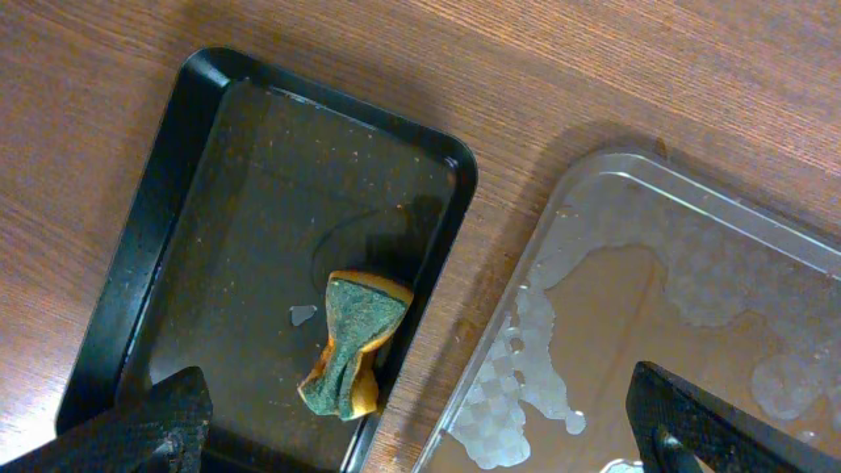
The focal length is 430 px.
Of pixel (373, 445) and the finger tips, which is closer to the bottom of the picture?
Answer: Pixel (373, 445) is closer to the bottom edge than the finger tips.
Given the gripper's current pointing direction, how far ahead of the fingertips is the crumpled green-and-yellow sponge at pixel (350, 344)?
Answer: 13.9cm from the fingertips.
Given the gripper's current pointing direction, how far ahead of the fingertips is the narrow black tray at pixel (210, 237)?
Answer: 19.3cm from the fingertips.
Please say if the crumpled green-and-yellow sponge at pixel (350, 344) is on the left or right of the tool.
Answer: The answer is left.
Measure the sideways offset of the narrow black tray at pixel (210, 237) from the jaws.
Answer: It comes to 14.6cm to the left.
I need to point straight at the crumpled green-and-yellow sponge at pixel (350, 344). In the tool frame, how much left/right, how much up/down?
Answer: Move 4.5cm to the left and 10.6cm down.
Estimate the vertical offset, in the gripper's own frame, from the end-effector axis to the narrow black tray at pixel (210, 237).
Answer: Shift 5.7cm down.
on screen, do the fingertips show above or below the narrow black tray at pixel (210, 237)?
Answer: The fingertips appear below the narrow black tray at pixel (210, 237) in the picture.
